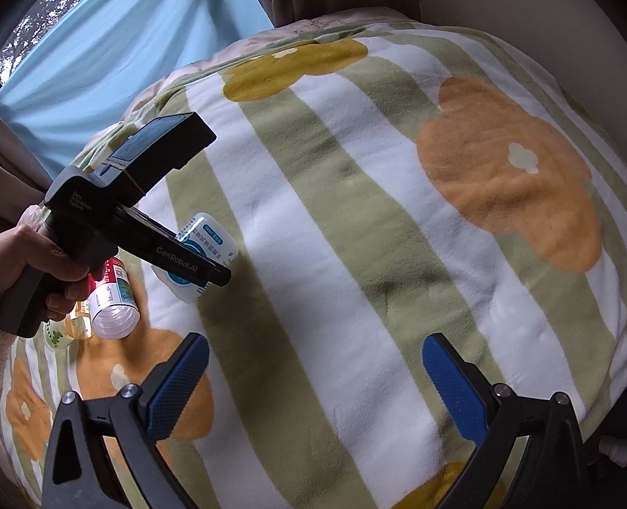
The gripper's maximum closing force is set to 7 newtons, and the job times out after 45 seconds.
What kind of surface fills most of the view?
Soft bedding or fabric
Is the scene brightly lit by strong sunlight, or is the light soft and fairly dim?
Soft and fairly dim
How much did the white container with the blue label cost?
Can't tell from the photo
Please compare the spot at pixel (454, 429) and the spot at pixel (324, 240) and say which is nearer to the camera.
The spot at pixel (454, 429).
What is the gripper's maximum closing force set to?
The maximum closing force is set to 7 newtons.
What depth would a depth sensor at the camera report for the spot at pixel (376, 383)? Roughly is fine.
About 17 cm.
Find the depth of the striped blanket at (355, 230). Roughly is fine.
About 22 cm.
